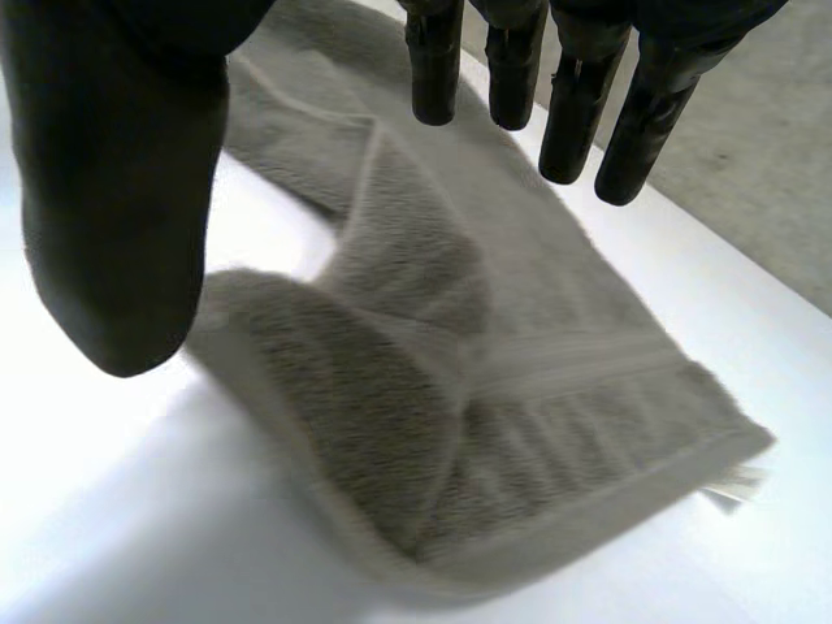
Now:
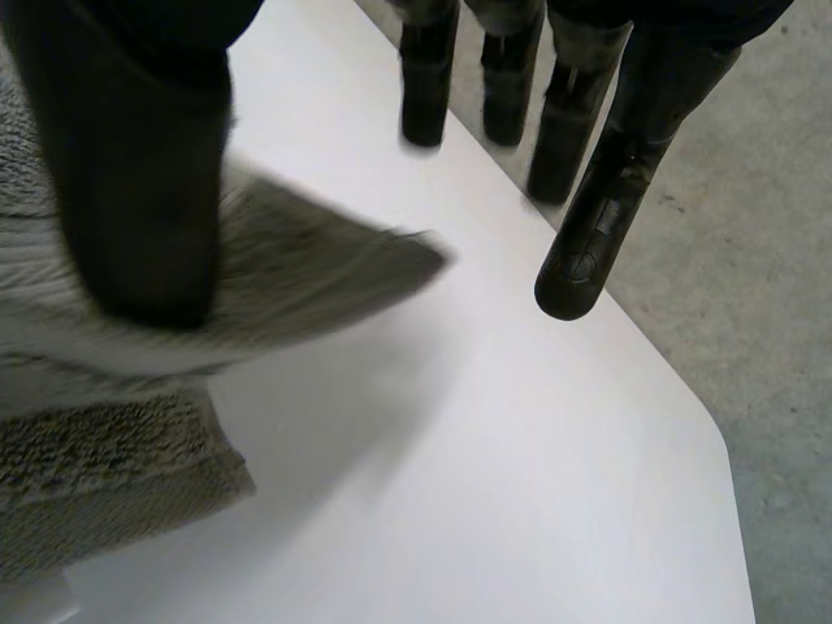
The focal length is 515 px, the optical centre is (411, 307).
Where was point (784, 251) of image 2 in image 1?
out of view
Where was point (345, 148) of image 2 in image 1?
[637, 262]
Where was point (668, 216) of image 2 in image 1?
out of view
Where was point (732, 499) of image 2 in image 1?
out of view
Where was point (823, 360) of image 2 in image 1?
out of view
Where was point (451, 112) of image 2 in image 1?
[662, 194]
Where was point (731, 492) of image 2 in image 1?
out of view
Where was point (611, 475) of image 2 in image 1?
out of view
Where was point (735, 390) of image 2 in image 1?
out of view
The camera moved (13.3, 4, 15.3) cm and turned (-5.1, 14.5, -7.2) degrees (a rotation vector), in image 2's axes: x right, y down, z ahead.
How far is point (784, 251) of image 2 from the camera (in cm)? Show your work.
Same point in image 1: out of view, so can't triangulate
Depth ≈ 49.3 cm
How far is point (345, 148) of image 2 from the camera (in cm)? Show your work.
Same point in image 1: (637, 262)
Lens distortion: small
With the camera's turn undone = (637, 262) rotated by (5.1, -14.5, 7.2) degrees = (502, 239)
Disparity in x = 502 - 345 = 157 px
Pixels from centre = 502 - 411 = 91 px
Depth = (focal length × move right - pixels from centre × move ahead) / disparity = (515 × 13.3 - 91 × 15.3) / 157 = (6849.5 - 1392.3) / 157 = 5457.2 / 157 = 34.8 cm
